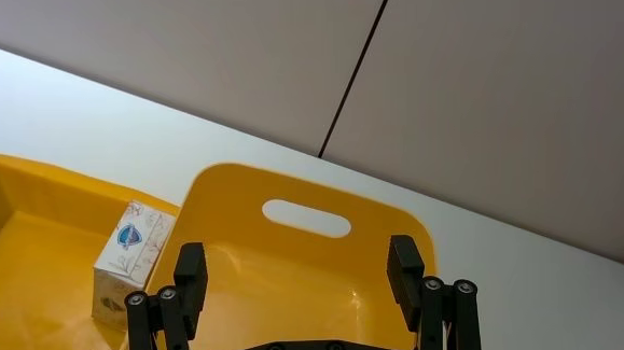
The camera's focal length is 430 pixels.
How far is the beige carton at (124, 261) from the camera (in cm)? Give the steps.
Physical span ≈ 3.4 cm
Endpoints: (102, 251), (149, 273)
Span in the image = √((149 − 102)² + (273 − 251)²) = 52 px
Distance from the camera = focal length × physical span / span in the image = 430 × 3.4 / 52 = 28.1 cm
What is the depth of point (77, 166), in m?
0.435
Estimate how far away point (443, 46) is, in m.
0.379
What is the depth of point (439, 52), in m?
0.383
